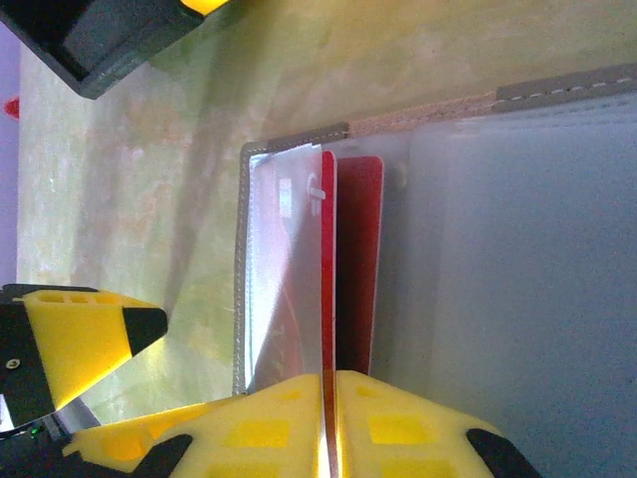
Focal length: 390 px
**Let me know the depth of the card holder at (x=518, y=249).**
About 8.1 centimetres.

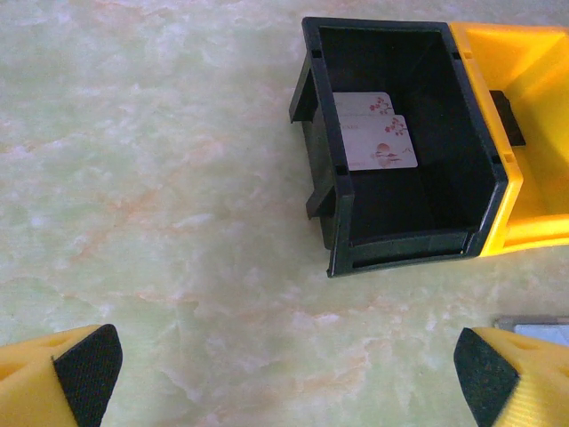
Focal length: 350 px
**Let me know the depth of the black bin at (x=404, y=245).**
About 24.3 centimetres.

